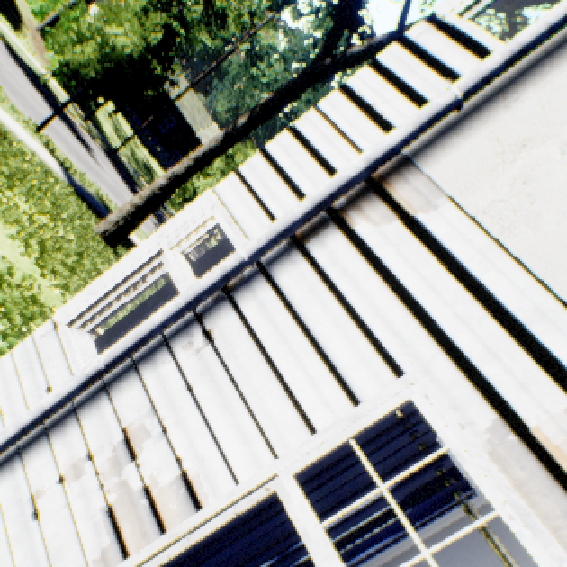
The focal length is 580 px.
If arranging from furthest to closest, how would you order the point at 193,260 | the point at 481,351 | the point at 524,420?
the point at 193,260
the point at 481,351
the point at 524,420

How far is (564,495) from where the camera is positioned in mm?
2232

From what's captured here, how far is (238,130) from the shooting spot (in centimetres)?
1633

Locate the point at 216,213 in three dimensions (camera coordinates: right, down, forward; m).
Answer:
(-0.51, -0.49, 4.32)

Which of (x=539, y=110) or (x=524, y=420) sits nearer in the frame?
(x=524, y=420)

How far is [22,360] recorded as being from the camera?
4.36 meters

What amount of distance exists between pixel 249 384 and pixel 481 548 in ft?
32.9

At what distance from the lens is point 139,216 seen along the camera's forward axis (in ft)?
54.1

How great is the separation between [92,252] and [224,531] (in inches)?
436

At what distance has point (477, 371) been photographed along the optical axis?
2.57 meters

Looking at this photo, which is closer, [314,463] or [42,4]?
[314,463]

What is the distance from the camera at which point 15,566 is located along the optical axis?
2.88 m

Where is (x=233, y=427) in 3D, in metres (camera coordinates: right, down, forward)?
(-0.26, 0.74, 2.84)

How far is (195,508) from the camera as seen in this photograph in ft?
8.83

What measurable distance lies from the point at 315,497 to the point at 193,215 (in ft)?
7.80

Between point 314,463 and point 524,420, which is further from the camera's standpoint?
point 314,463

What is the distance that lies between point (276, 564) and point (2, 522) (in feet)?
5.45

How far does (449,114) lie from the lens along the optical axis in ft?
10.5

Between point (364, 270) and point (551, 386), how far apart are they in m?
1.00

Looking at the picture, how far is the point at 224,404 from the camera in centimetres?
292

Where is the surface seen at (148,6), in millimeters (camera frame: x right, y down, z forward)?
(-4440, -8670, 19341)

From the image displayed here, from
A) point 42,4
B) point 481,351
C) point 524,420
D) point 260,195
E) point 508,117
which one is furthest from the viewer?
point 42,4

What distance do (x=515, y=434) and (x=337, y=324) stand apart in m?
0.93
